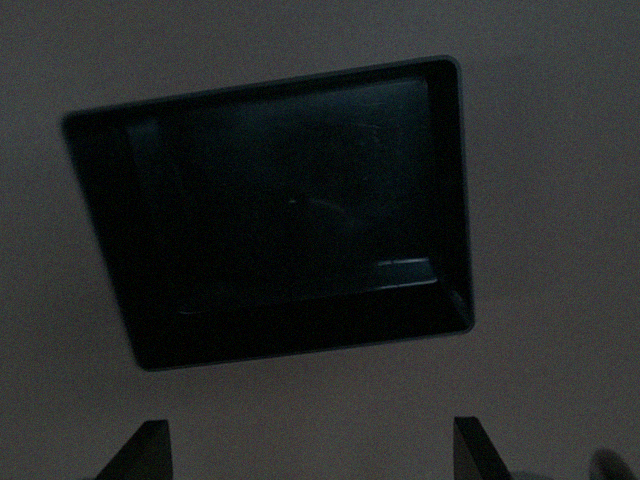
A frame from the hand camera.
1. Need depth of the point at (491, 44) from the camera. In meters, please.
0.443 m
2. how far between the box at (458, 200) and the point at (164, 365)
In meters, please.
0.311 m
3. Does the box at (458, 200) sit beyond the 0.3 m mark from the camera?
yes
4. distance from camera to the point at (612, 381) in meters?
0.548 m
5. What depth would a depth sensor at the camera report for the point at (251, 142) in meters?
0.478 m
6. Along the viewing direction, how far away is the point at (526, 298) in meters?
0.521 m
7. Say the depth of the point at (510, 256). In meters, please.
0.507 m
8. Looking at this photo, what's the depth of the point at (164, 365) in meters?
0.455 m
